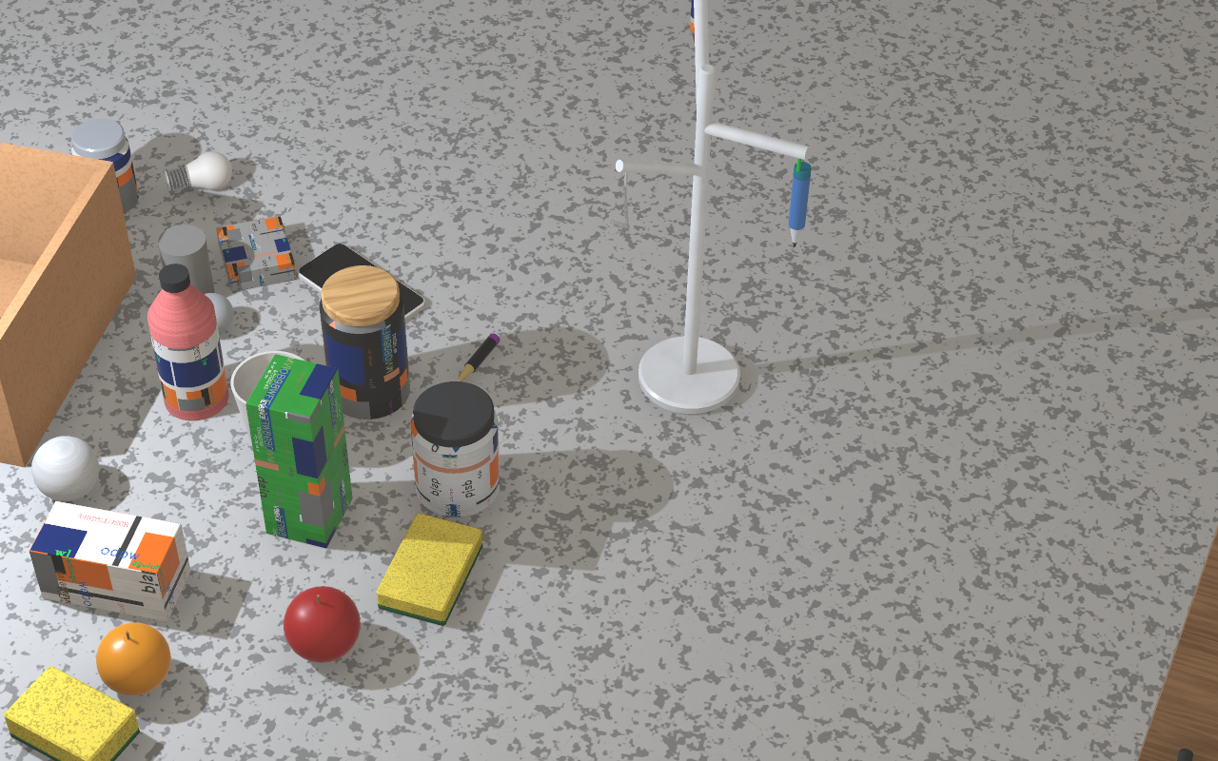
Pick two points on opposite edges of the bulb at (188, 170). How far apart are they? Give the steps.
Real size ≈ 7.9 cm
Opposite edges: (164, 171), (231, 170)
Size in pixels = √((231 - 164)² + (171 - 170)²) = 67 px
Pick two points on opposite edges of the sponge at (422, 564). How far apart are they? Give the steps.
Real size ≈ 7.7 cm
Opposite edges: (396, 552), (464, 585)
Size in pixels = √((464 - 396)² + (585 - 552)²) = 76 px
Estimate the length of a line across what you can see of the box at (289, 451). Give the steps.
Real size ≈ 9.4 cm
Opposite edges: (254, 456), (346, 445)
Size in pixels = √((346 - 254)² + (456 - 445)²) = 93 px
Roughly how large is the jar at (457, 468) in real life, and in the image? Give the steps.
Real size ≈ 13.9 cm
Opposite edges: (451, 381), (461, 516)
Size in pixels = √((461 - 451)² + (516 - 381)²) = 135 px
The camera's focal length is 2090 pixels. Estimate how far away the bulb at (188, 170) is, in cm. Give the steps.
Depth = focal length · real size / size in pixels = 2090 · 7.9 / 67 = 246.4 cm
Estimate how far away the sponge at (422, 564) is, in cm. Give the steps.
Depth = focal length · real size / size in pixels = 2090 · 7.7 / 76 = 211.8 cm
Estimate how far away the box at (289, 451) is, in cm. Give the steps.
Depth = focal length · real size / size in pixels = 2090 · 9.4 / 93 = 211.2 cm
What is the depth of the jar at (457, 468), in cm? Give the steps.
Depth = focal length · real size / size in pixels = 2090 · 13.9 / 135 = 215.2 cm
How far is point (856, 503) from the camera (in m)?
2.160
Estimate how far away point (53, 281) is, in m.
2.167
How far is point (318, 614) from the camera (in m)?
1.967
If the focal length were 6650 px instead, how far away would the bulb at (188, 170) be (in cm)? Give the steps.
Depth = focal length · real size / size in pixels = 6650 · 7.9 / 67 = 784.1 cm
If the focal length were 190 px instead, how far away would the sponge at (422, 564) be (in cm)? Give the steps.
Depth = focal length · real size / size in pixels = 190 · 7.7 / 76 = 19.2 cm
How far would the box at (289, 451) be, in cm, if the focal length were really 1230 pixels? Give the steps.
Depth = focal length · real size / size in pixels = 1230 · 9.4 / 93 = 124.3 cm
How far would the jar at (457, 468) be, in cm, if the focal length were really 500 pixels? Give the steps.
Depth = focal length · real size / size in pixels = 500 · 13.9 / 135 = 51.5 cm
